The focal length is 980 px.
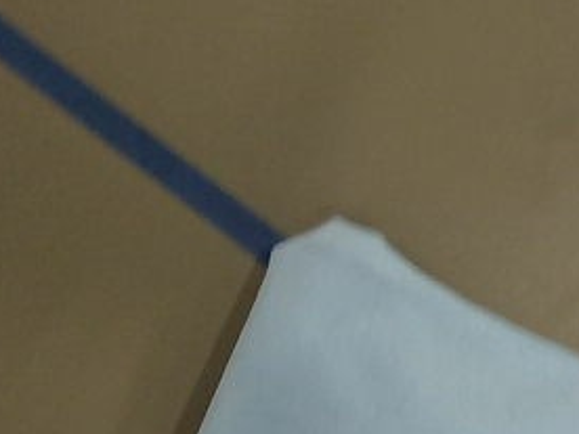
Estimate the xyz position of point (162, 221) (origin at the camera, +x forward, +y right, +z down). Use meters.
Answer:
(0.267, -0.034, 0.001)

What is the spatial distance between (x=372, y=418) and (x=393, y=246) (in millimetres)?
49

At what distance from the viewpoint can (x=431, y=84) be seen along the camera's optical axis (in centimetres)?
29.4

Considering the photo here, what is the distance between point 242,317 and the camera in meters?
0.265

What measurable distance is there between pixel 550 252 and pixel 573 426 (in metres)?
0.051

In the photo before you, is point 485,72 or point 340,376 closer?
point 340,376

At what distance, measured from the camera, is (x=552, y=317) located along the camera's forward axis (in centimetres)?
28.4

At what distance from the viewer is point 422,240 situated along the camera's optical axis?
0.282m

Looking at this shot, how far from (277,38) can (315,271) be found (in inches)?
2.77

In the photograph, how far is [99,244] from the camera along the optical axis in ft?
0.859

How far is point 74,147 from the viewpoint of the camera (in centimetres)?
26.6

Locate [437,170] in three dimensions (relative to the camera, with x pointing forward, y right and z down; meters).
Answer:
(0.288, 0.044, -0.014)

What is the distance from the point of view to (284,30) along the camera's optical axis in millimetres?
288

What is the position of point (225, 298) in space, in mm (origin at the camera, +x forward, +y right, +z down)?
(265, -17, 22)

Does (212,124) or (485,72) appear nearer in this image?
(212,124)

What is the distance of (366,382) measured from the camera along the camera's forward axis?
26.5cm

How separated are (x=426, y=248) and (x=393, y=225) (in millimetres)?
12

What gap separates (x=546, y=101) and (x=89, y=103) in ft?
0.455

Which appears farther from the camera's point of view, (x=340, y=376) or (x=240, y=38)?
(x=240, y=38)

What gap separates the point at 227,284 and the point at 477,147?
0.087 metres

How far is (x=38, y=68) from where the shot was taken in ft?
0.884
